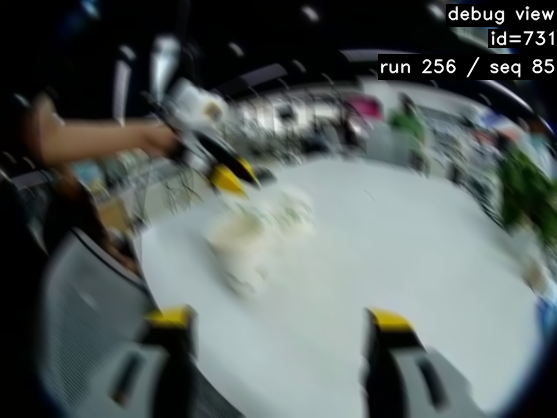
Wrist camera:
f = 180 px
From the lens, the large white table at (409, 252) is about 0.290 m away.
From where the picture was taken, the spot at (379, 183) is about 0.646 m away.
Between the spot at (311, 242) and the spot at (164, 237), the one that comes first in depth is the spot at (311, 242).
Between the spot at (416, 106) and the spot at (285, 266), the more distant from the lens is the spot at (416, 106).
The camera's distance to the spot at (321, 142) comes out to 3.790 m.
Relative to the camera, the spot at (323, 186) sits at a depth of 0.627 m.
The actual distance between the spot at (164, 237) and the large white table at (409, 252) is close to 0.569 m.
